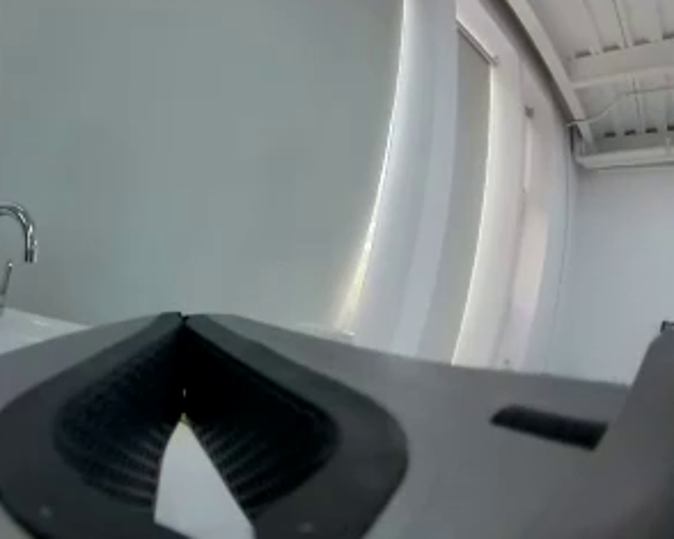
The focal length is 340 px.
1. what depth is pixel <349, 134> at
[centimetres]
I'd estimate 131.5 centimetres.
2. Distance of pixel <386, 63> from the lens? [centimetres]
The depth is 143.0 centimetres.
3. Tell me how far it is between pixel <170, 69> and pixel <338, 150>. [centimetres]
Around 70.0 centimetres, point to point.
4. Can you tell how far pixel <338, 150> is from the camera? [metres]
Somewhere near 1.282 metres.
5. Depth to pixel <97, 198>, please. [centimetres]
Its depth is about 68.9 centimetres.
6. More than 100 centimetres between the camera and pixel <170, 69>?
No
